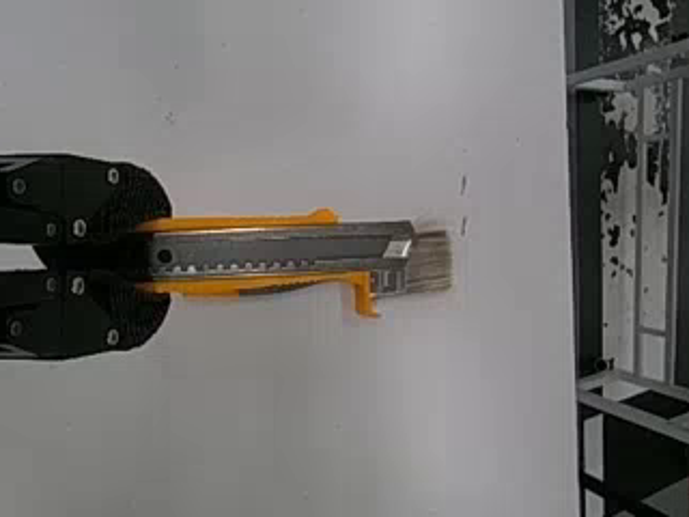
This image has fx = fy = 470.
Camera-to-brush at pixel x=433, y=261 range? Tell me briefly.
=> I'd estimate 398 mm.
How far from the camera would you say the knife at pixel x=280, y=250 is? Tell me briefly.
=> It's 178 mm away.
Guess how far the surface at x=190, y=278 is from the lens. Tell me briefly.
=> Its depth is about 174 mm.
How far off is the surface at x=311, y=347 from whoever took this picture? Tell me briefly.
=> That's 366 mm.
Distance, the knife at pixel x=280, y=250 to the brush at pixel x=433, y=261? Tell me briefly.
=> Estimated: 241 mm.
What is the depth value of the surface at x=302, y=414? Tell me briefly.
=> 366 mm from the camera.
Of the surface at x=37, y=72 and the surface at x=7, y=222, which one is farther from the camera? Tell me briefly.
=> I think the surface at x=37, y=72.
